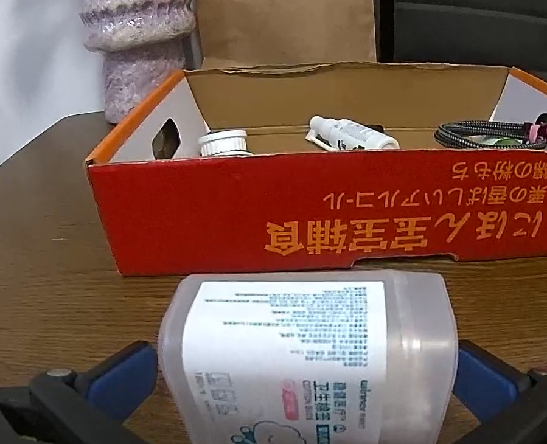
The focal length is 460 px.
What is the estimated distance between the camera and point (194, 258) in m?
0.244

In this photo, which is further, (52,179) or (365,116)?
(365,116)

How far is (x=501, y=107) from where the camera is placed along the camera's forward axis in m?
0.407

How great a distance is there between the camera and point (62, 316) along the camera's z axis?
0.745 ft

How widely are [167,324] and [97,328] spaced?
0.370 ft

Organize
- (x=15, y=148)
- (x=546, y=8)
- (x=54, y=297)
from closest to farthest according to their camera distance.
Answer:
(x=54, y=297), (x=546, y=8), (x=15, y=148)

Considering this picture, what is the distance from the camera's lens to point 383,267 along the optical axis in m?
0.245

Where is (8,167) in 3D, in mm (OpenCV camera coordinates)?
(-294, -61, 439)

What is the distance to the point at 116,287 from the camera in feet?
0.813

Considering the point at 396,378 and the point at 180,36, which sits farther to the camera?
the point at 180,36

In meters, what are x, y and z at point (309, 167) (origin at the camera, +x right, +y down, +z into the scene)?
(0.017, -0.026, 0.212)

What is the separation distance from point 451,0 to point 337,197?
1.076 feet

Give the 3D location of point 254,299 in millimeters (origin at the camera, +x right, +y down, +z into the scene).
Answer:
(-6, 22, 130)

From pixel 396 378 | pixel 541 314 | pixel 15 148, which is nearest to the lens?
pixel 396 378

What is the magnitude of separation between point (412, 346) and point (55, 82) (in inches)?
26.09

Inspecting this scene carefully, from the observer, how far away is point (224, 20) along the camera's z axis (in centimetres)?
49.8

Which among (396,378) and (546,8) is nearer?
(396,378)

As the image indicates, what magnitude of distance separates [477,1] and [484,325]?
369 millimetres

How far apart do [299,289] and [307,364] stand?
2.4 cm

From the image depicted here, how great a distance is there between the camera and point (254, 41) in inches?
19.60

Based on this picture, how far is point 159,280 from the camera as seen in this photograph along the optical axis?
251 mm

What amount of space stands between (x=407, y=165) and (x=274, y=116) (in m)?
0.247

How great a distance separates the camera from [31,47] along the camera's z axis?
58.1 cm
